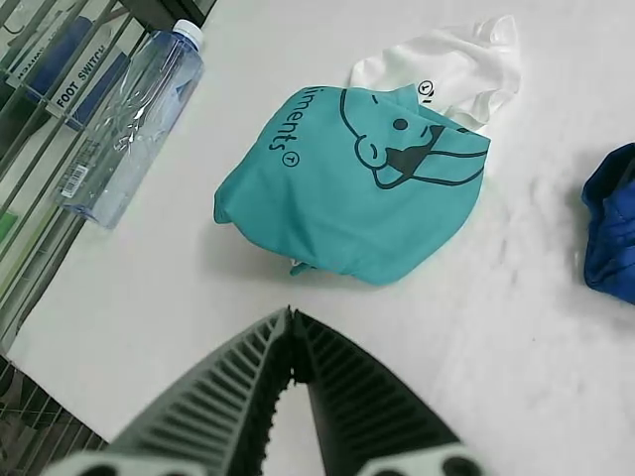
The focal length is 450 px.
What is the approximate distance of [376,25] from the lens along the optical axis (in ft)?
1.394

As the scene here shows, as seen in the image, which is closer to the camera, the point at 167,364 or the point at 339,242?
the point at 339,242

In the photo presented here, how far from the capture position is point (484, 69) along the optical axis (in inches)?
13.71

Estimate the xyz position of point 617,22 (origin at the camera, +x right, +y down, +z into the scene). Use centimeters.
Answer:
(22.0, -15.9, 32.7)

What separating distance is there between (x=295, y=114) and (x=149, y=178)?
8.37 inches

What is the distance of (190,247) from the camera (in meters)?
0.407

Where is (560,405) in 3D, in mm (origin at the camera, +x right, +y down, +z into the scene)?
(133, 92, 248)

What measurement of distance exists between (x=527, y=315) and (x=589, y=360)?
3.9cm

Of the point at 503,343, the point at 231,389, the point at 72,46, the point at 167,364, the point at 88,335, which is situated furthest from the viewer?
the point at 72,46

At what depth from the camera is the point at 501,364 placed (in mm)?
267

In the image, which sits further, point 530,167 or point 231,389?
point 530,167

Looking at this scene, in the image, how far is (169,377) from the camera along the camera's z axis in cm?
35.9

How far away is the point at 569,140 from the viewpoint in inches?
12.05

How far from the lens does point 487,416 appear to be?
0.259 metres

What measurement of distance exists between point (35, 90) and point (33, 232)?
164mm

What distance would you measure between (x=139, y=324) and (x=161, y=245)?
0.076m

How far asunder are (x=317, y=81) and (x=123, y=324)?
0.936 feet

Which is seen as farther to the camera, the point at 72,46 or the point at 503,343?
the point at 72,46

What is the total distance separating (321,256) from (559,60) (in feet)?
0.750

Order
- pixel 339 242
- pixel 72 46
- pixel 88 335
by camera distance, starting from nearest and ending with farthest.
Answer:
1. pixel 339 242
2. pixel 88 335
3. pixel 72 46

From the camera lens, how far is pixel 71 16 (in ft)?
1.671

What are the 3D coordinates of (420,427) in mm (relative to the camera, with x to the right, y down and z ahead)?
(20, 36, 86)

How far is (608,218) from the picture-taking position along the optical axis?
259mm
